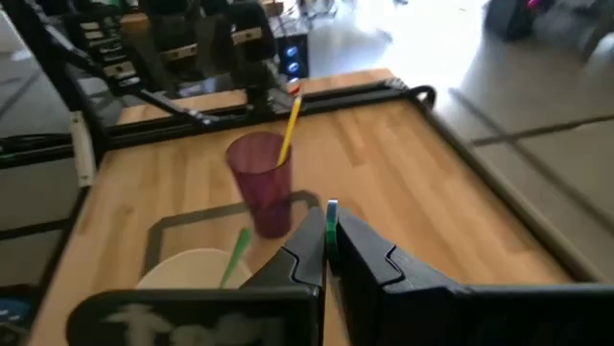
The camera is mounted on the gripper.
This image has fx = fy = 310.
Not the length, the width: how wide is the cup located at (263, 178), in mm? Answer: 71 millimeters.
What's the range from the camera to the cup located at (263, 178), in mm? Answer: 394 millimeters.
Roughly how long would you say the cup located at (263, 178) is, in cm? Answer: 16.1 centimeters.
